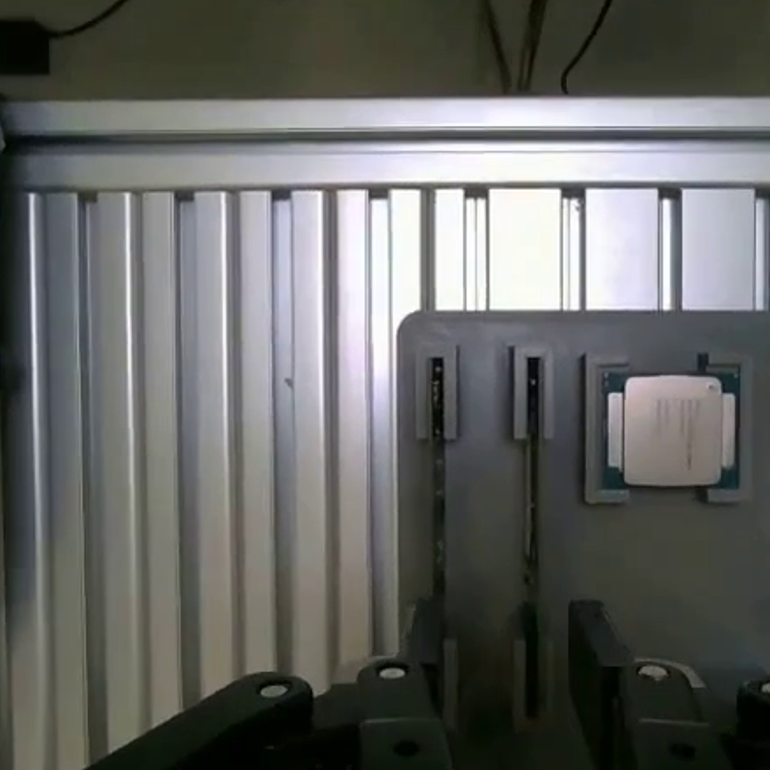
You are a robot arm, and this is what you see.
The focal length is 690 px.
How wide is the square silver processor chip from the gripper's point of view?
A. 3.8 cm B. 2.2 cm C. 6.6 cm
A.
